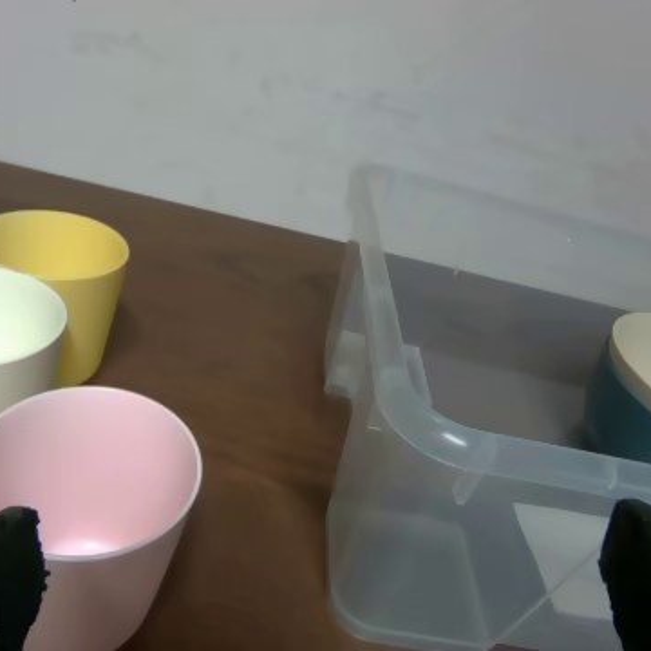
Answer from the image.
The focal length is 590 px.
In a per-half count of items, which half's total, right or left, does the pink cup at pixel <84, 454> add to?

left

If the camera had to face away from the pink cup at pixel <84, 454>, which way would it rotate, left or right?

right

